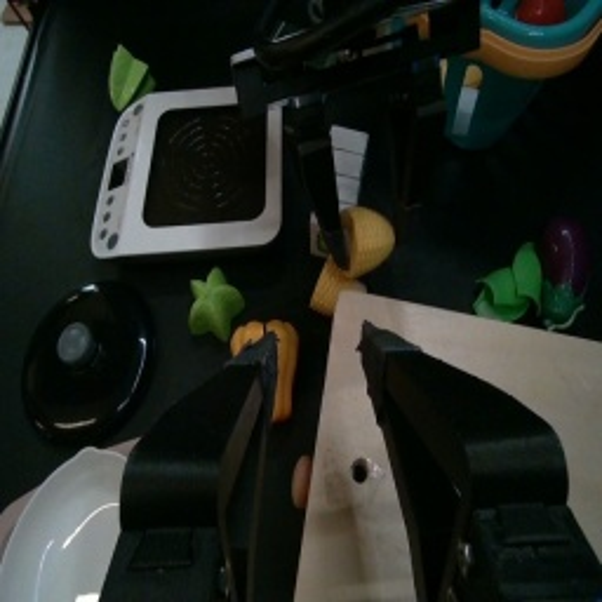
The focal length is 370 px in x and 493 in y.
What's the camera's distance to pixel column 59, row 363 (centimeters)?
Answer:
28.5 cm
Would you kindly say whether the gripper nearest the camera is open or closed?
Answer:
It is open.
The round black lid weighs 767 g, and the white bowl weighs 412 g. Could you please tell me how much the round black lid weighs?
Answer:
767 g
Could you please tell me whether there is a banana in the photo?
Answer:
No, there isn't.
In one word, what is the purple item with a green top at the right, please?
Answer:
Eggplant
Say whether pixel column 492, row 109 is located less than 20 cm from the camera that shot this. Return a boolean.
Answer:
false
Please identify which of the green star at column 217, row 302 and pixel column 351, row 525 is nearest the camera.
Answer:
pixel column 351, row 525
